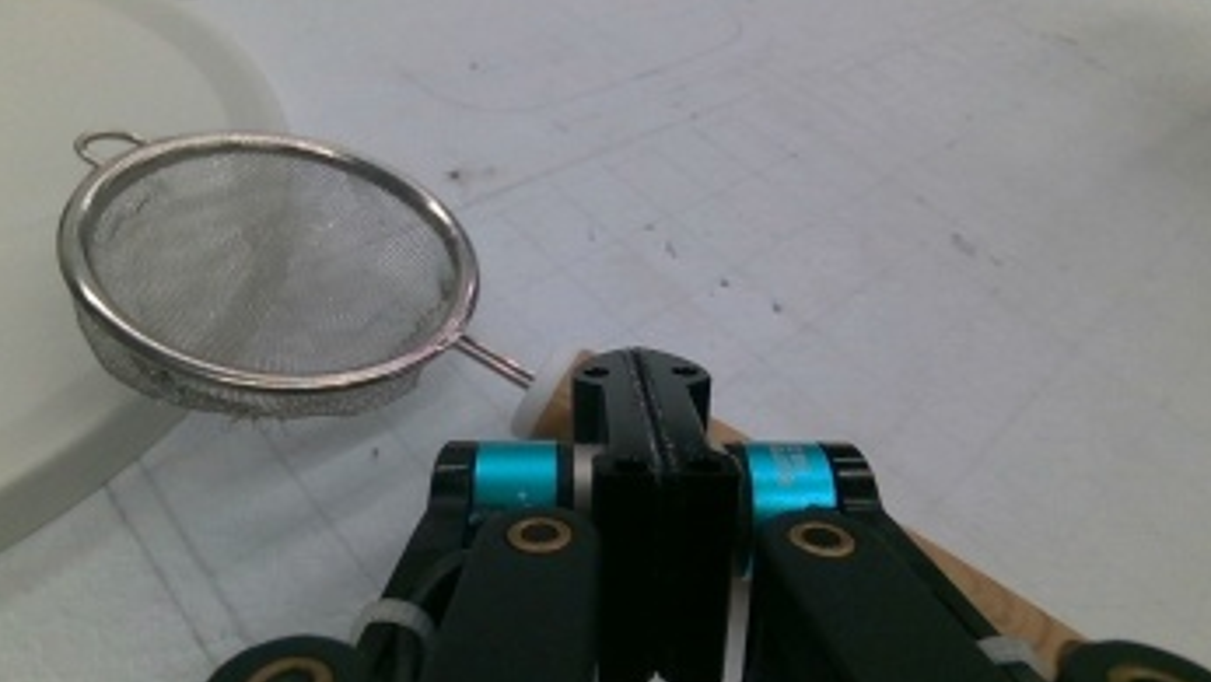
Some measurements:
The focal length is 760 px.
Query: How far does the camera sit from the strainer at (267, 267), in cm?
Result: 13.4cm
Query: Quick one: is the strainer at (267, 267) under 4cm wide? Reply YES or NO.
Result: NO
